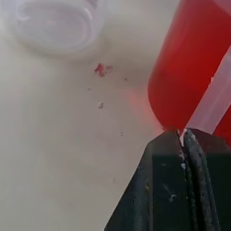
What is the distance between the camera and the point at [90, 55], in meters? About 0.24 meters.
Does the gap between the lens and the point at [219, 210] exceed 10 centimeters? Nope.
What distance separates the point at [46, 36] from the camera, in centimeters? About 23 centimeters.
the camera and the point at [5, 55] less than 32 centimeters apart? Yep.
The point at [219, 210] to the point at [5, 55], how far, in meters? About 0.18 meters.
